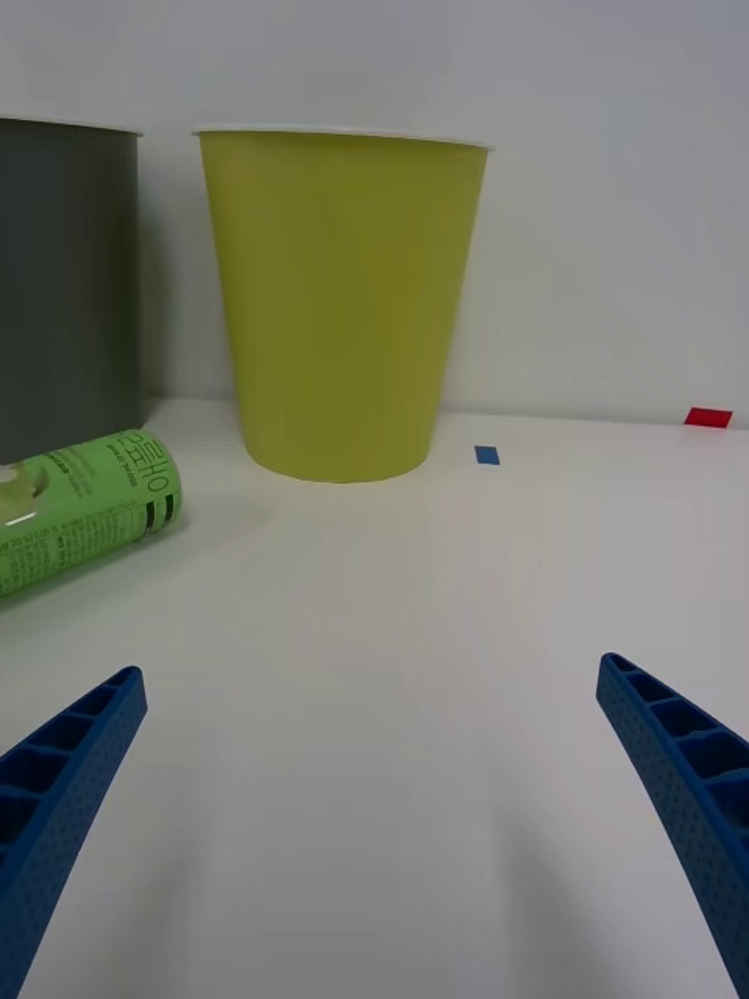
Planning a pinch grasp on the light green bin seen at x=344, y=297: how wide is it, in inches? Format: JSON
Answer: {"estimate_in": 6.6}
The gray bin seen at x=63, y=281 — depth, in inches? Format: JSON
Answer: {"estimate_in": 16.3}
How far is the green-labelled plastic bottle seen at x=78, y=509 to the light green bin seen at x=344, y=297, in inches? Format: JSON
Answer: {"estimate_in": 8.0}
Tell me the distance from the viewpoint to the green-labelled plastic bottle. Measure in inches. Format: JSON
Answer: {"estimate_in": 12.5}
